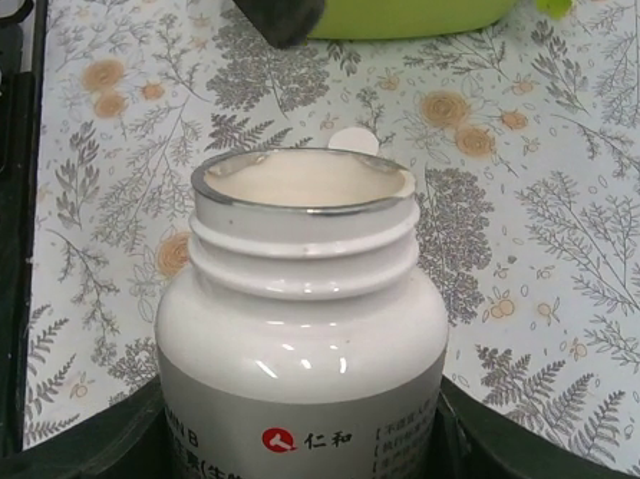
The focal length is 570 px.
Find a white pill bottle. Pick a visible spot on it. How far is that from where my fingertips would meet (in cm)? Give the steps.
Where the fingertips would meet: pixel (302, 365), depth ≈ 14.9 cm
White pill bottle: pixel (302, 323), depth ≈ 7.9 cm
Ahead = object depth − fingertip depth = 7.9 − 14.9 = -7.0 cm
Right of the fingertips ≈ 0.1 cm
Down from the fingertips ≈ -1.5 cm
Distance = √(ahead² + right² + down²) = √((-7.0)² + 0.1² + (-1.5)²) = 7.2 cm
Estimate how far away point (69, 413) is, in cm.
36.2
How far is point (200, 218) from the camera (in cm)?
8.1
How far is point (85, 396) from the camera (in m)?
0.367
